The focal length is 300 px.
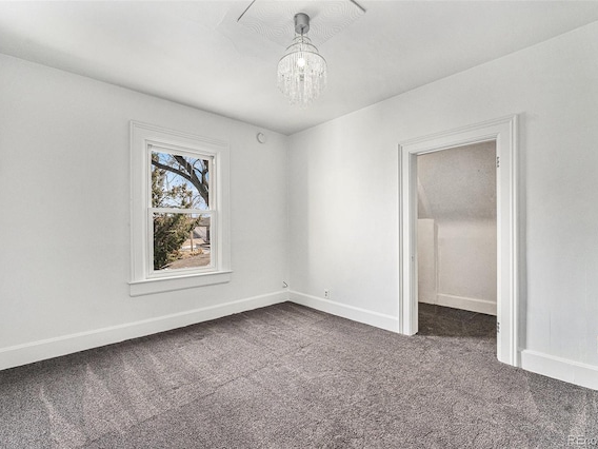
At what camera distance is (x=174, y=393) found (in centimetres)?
212

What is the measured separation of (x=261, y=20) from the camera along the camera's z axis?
204 cm

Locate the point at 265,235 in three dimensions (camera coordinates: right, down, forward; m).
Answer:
(-0.48, 0.16, 4.37)

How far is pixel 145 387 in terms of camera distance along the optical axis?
221 cm

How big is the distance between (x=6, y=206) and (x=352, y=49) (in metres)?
3.08

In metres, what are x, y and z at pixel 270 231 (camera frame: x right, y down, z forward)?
(-0.43, 0.10, 4.43)

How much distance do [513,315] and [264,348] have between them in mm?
2172

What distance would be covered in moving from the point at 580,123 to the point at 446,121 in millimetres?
978

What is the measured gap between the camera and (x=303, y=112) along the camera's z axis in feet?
12.2

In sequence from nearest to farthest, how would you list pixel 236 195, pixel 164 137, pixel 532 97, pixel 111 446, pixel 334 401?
1. pixel 111 446
2. pixel 334 401
3. pixel 532 97
4. pixel 164 137
5. pixel 236 195

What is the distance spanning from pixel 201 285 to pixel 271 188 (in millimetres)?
1676

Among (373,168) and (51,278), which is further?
(373,168)

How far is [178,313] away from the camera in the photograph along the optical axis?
348 cm

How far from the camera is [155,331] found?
3278 millimetres

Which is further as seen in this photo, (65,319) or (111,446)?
(65,319)

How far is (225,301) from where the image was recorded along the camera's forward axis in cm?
392

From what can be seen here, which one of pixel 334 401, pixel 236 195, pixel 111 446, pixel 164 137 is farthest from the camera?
pixel 236 195

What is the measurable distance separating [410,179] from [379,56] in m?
1.26

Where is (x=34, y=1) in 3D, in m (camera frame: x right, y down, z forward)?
(-1.66, -1.40, 1.89)

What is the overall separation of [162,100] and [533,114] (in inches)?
140

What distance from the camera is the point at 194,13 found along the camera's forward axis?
1.99 metres

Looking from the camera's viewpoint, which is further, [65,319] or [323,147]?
[323,147]

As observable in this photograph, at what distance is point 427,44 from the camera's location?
2.35 meters
